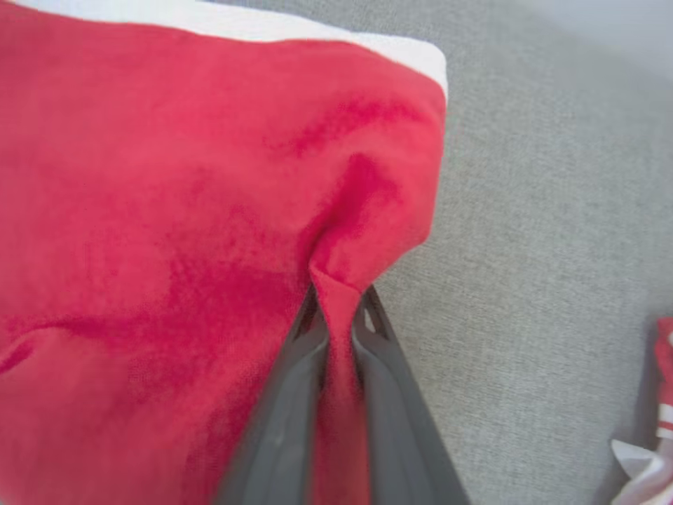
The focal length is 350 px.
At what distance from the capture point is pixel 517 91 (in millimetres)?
197

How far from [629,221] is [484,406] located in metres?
0.140

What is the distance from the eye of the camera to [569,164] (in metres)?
0.191

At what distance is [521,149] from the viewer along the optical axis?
7.37 inches

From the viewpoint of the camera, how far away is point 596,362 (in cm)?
17.0

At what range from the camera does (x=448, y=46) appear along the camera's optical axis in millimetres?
196

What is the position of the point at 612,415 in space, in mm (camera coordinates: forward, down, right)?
(168, 88, 150)

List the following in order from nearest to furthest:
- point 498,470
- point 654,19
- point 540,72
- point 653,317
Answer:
point 498,470 → point 653,317 → point 540,72 → point 654,19

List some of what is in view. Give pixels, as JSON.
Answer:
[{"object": "garment", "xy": [113, 210]}]

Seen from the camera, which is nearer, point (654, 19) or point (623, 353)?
point (623, 353)

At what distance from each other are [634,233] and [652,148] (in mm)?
65

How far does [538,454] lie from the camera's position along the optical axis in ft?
0.521

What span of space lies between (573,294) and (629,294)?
40 mm

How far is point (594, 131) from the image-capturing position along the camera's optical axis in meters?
0.200

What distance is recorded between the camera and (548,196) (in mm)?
183

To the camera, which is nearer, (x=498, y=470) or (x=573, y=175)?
(x=498, y=470)

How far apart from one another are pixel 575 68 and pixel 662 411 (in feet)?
0.677

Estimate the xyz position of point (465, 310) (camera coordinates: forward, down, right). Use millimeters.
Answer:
(164, 28, 64)
